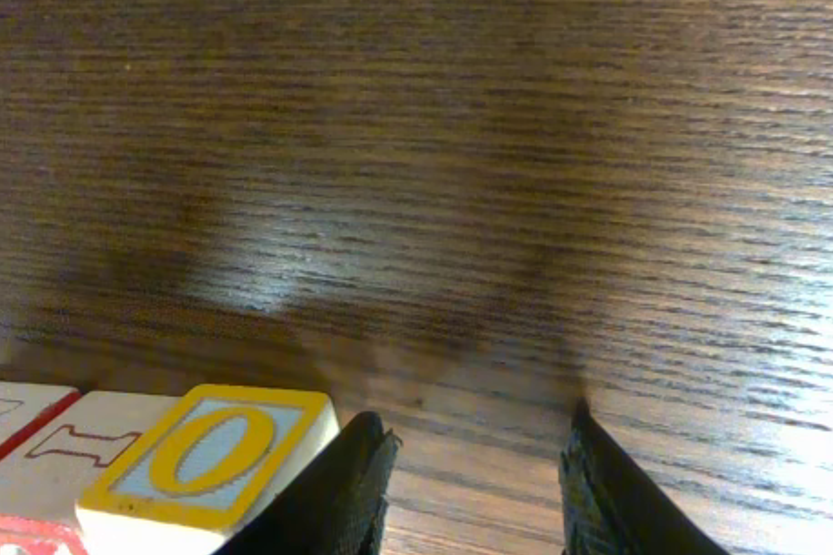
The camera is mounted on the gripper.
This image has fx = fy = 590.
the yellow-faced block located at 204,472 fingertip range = 4.2 cm
